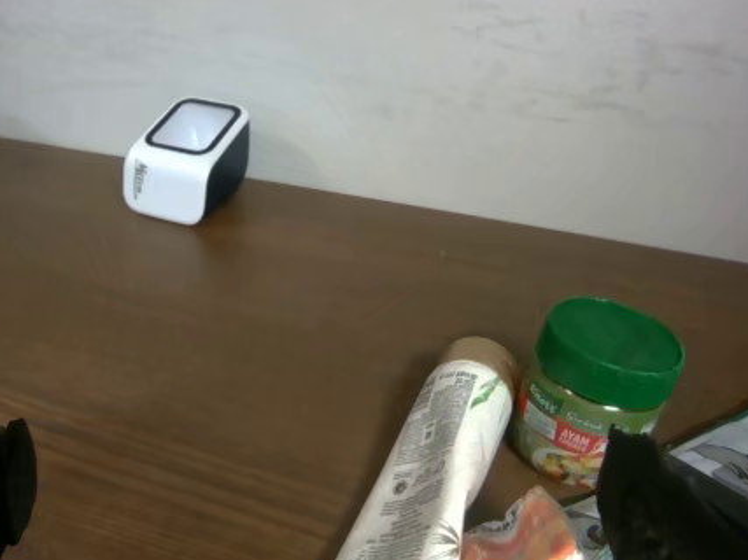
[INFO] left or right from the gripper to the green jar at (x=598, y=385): right
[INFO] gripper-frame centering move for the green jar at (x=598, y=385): right 14.0 centimeters and down 9.7 centimeters
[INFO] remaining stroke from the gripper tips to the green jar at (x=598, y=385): 14.8 centimeters
